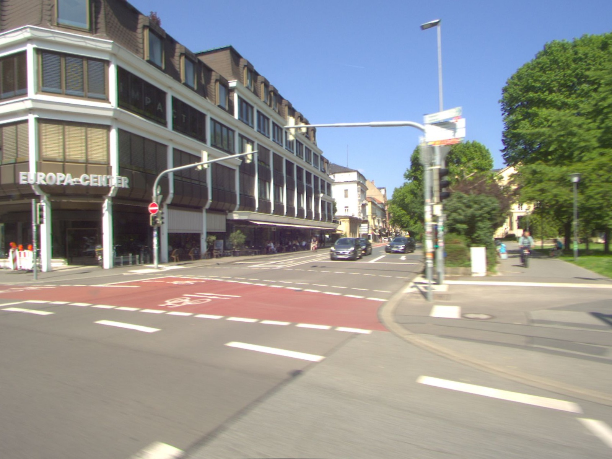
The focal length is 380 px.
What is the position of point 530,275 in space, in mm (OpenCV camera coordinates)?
(8283, 1659, 14468)

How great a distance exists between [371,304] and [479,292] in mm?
3590

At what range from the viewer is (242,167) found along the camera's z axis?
33.6 metres

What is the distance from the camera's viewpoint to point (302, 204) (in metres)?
51.8

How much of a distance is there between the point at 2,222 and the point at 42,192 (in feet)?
27.4

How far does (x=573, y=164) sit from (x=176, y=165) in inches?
1006

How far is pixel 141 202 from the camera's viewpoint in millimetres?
21752

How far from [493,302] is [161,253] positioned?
65.6 feet

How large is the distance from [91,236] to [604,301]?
78.5ft

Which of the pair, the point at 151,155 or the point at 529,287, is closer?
the point at 529,287

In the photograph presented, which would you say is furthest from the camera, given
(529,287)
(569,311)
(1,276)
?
(1,276)

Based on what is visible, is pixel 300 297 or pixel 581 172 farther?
pixel 581 172

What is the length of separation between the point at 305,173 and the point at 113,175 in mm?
34570

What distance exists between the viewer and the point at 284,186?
44.1 metres

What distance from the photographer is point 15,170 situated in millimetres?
17995

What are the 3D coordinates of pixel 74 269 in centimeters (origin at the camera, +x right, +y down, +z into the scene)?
(-1209, 197, 1877)

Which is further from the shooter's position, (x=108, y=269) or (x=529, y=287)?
(x=108, y=269)

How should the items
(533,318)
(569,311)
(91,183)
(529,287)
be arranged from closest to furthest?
1. (533,318)
2. (569,311)
3. (529,287)
4. (91,183)

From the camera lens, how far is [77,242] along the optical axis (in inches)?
858

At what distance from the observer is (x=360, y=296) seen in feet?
34.1

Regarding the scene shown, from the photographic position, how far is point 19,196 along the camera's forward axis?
19.0 meters

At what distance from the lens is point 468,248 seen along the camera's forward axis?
583 inches

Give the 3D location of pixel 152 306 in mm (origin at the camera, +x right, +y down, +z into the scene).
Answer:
(-3471, 1658, 8236)
